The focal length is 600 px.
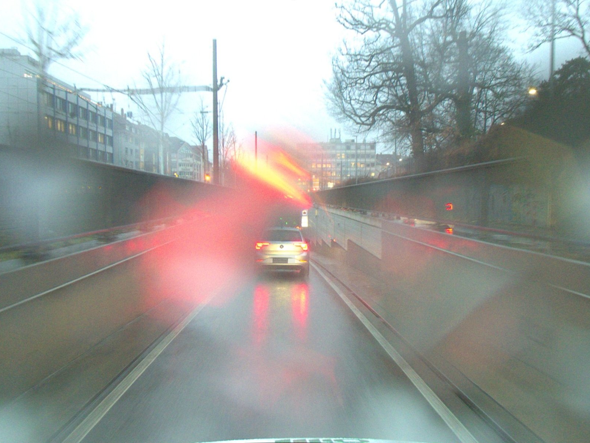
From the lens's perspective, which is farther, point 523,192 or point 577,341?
point 523,192

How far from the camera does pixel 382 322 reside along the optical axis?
9.25 meters

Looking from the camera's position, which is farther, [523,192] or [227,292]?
[227,292]

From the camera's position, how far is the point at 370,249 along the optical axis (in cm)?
1803

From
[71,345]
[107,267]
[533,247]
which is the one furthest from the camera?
[107,267]

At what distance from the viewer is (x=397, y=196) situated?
14684 mm

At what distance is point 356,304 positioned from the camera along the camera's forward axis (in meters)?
11.3

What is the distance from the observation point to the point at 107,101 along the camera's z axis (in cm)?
3475

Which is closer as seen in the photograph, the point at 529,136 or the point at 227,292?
the point at 227,292

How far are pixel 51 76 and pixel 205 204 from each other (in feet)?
31.2

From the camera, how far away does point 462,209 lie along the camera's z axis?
9731 millimetres

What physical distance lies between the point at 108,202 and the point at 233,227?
62.0 ft

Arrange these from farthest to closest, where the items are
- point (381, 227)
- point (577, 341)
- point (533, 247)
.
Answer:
1. point (381, 227)
2. point (533, 247)
3. point (577, 341)

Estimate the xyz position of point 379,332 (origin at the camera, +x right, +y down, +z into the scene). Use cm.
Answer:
(119, 149, 844)

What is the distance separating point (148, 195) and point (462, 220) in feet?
18.0

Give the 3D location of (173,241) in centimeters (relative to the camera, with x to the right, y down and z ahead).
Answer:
(-242, 38, 1179)

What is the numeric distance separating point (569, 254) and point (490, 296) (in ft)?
6.59

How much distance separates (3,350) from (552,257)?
5016 millimetres

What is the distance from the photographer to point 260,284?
1709 centimetres

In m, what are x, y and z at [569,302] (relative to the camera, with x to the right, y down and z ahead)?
(2.56, 0.72, 5.58)

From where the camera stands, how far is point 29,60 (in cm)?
931

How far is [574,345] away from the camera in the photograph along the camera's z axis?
217 inches

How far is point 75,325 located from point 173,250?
592 cm
